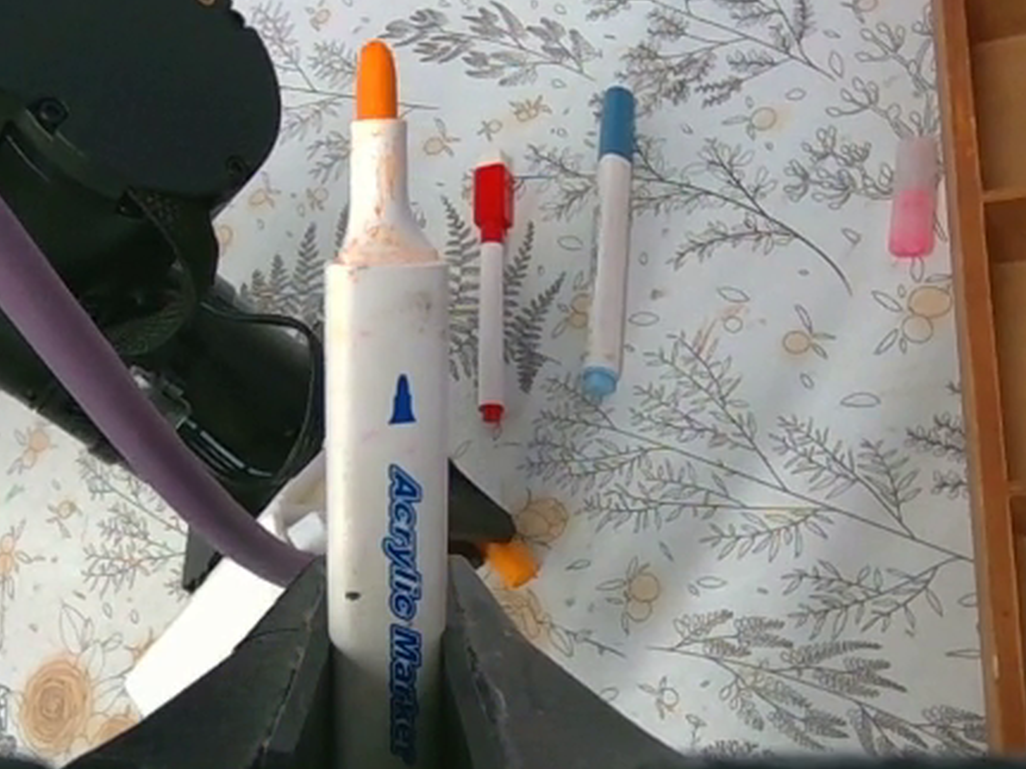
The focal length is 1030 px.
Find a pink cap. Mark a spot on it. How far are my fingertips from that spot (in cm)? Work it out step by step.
Where the fingertips would meet: at (389, 576), depth ≈ 14.9 cm
Pink cap: at (915, 196), depth ≈ 33.7 cm
Ahead = object depth - fingertip depth = 33.7 - 14.9 = 18.8 cm
Right of the fingertips ≈ 17.2 cm
Down from the fingertips ≈ -10.2 cm
Straight-line distance = √(ahead² + right² + down²) = √(18.8² + 17.2² + (-10.2)²) = 27.4 cm
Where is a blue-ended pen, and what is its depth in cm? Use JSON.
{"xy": [608, 236], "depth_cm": 37.7}
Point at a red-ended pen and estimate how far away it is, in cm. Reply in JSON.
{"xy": [493, 296], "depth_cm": 39.6}
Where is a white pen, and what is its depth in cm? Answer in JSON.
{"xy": [386, 417], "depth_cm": 10.1}
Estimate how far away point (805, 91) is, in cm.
37.2
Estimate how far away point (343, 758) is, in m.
0.107
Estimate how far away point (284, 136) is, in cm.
48.1
